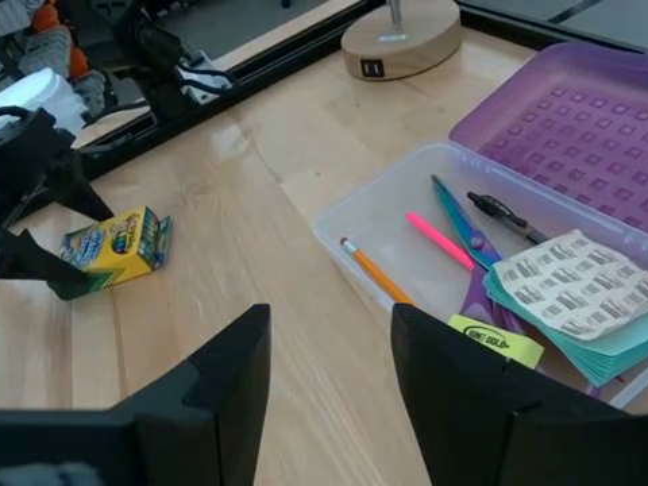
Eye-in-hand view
Query: What distance separates the surface at (x=308, y=65) from the camera?
Result: Roughly 59.4 cm.
Query: Looking at this photo, would you say the packet at (x=590, y=304) is nearer to the camera than the crayon box at (x=119, y=243)?
Result: Yes.
Query: Quick check: how far is the black pen at (x=500, y=215) from the packet at (x=590, y=304)?
Result: Roughly 10.1 cm.
Query: Camera distance of the black pen at (x=500, y=215)?
Result: Roughly 32.5 cm.
Query: Looking at this photo, is the surface at (x=582, y=378) or the surface at (x=153, y=134) farther from where the picture was taken?
Result: The surface at (x=153, y=134).
Query: How far back from the lens is the surface at (x=207, y=114)?
Result: Roughly 57.2 cm.
Query: From this vantage point, how far off is the surface at (x=616, y=205)?
Result: Roughly 30.7 cm.
